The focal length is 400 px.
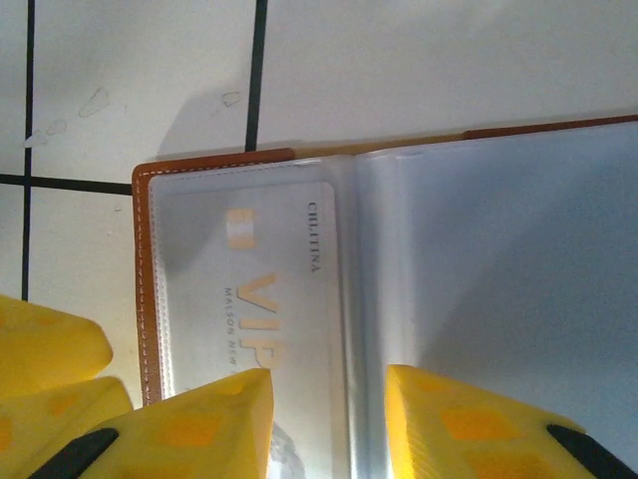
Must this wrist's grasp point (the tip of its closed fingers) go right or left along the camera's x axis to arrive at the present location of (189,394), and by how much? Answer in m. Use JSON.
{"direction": "left", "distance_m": 0.027}

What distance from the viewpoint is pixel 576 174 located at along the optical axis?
86mm

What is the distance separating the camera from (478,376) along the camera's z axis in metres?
0.09

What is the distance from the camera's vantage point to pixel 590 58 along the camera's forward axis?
0.09 metres

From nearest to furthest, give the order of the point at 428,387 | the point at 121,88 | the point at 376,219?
the point at 428,387 → the point at 376,219 → the point at 121,88

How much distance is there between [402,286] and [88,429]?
0.256ft

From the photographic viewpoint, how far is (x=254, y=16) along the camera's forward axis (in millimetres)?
115

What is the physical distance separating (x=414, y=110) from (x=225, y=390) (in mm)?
80

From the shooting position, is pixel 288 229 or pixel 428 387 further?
pixel 288 229

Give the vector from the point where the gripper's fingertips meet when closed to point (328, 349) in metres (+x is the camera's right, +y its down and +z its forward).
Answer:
(0.000, -0.007, 0.010)

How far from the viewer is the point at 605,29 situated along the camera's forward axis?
0.281 feet

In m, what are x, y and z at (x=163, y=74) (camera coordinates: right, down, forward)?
(-0.051, -0.055, 0.128)

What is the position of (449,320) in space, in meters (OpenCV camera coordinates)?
(0.032, 0.019, 0.095)

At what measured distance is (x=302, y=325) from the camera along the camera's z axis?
0.346ft

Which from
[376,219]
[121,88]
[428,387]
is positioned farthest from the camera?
[121,88]

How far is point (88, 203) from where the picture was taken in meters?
0.14

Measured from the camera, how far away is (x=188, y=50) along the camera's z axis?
124 mm

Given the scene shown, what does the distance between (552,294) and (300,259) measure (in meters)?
0.06

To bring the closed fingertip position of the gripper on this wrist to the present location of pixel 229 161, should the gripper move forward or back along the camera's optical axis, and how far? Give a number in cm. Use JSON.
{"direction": "forward", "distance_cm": 2.6}

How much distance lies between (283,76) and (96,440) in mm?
98

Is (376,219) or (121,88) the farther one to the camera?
(121,88)

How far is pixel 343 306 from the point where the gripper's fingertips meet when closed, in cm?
2.1

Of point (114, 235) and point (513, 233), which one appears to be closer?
point (513, 233)

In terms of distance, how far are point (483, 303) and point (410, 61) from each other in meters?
0.06

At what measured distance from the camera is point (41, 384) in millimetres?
105

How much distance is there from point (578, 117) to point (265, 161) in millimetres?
79

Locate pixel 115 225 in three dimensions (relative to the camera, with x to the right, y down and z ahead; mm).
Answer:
(-72, -7, 138)
